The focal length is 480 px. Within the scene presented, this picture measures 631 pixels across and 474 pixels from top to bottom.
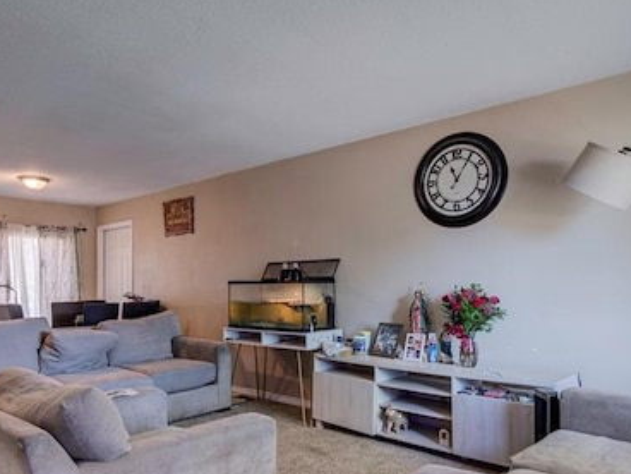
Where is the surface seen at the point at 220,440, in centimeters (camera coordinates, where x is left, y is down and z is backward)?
(34, 72, -161)

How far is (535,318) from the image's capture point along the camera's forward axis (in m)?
3.08

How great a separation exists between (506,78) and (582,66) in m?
0.37

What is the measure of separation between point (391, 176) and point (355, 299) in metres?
1.02

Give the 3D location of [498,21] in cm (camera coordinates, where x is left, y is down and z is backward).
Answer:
(-81, -96, -231)

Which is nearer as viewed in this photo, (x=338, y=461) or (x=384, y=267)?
(x=338, y=461)

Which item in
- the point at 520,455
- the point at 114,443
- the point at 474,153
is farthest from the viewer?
the point at 474,153

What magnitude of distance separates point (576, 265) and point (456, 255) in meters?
0.73

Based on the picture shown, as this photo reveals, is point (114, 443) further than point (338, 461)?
No

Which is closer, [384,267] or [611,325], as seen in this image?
[611,325]

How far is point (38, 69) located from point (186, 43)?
0.89 m

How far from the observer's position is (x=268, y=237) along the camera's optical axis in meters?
4.57

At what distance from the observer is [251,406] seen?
13.8 feet

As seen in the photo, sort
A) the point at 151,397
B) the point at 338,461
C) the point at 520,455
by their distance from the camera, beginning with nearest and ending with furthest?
the point at 520,455 < the point at 151,397 < the point at 338,461

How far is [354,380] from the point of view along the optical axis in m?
3.37

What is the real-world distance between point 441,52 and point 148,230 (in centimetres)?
446

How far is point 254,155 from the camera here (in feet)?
14.5

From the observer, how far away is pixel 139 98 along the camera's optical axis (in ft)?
9.91

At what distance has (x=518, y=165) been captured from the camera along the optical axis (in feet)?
10.5

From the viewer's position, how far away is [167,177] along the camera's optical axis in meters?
5.15

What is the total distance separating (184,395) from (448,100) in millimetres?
2862

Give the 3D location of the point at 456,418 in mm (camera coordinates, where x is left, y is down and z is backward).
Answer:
(-846, 1099, -2871)

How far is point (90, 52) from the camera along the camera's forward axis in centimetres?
241
